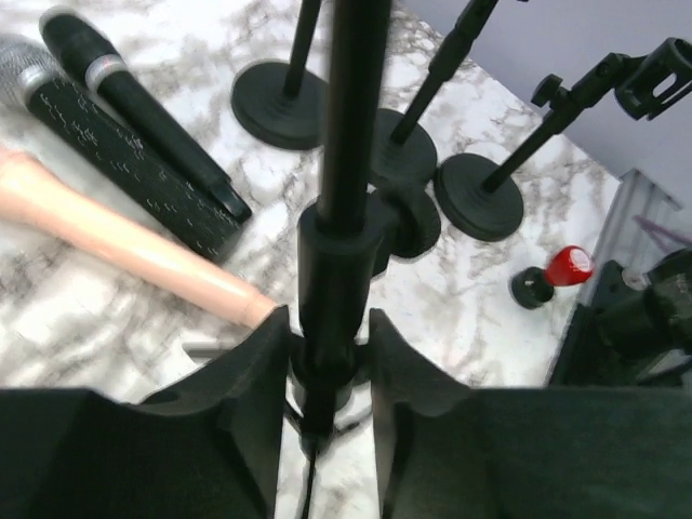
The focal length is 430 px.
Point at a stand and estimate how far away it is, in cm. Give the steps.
Location: (277, 97)
Edges: (239, 75), (314, 75)
Apparent span = 314 - 239 = 75 px
True span ≈ 7.8 cm
Depth = focal length × true span / apparent span = 430 × 7.8 / 75 = 44.7 cm
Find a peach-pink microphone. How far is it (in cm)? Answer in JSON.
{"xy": [35, 199], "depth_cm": 27.7}
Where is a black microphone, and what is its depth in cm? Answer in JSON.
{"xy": [88, 56], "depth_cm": 34.3}
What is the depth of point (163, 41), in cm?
42.7
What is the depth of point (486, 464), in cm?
3.1
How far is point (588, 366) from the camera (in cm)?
41.6
